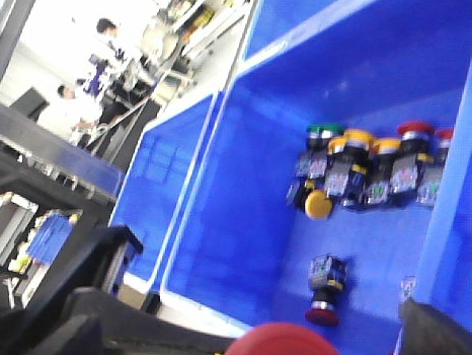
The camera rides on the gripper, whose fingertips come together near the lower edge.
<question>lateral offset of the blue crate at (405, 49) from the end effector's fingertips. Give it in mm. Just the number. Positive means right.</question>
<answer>+154</answer>
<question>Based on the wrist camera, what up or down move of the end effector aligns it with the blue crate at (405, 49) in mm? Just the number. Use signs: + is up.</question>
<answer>+45</answer>
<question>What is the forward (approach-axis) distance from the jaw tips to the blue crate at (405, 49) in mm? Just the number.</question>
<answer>417</answer>
